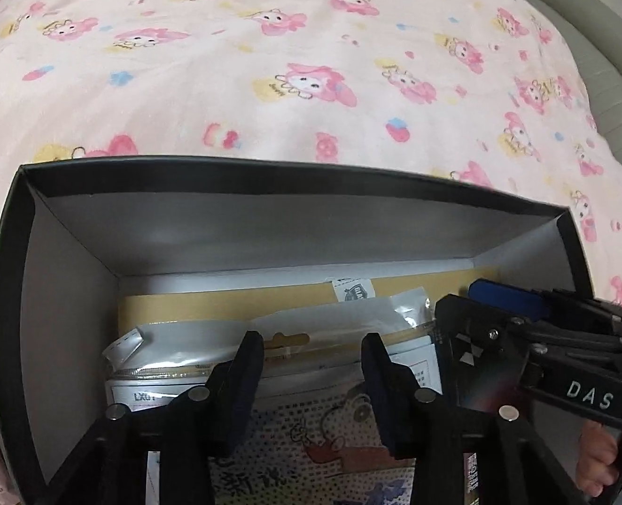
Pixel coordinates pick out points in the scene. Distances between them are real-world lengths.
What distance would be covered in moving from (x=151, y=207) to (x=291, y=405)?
0.095 m

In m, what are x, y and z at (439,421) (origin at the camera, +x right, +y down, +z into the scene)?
(0.033, 0.043, 0.060)

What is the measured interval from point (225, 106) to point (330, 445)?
22.9 cm

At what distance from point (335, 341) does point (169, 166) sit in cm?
10.0

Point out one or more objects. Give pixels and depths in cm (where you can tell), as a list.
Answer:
- black box (11, 289)
- pink cartoon-print blanket (265, 78): 22.9 cm
- silver foil pouch (181, 346): 11.1 cm
- flat tan envelope (265, 299): 13.7 cm
- cartoon-print packet (312, 486)

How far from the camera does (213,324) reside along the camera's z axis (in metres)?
0.120

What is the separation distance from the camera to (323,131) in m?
0.221

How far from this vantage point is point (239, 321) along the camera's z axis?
4.91 inches

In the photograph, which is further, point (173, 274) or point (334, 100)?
point (334, 100)

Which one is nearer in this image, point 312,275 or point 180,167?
point 180,167

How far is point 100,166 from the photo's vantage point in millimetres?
66

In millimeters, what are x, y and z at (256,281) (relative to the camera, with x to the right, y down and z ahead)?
(-28, 15, 148)

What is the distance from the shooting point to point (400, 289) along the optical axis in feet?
0.528

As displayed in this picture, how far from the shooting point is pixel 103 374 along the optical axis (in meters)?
0.095

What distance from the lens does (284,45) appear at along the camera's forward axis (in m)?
0.265

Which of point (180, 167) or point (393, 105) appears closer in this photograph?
point (180, 167)

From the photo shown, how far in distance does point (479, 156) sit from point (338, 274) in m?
0.255

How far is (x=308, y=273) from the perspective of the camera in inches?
6.30
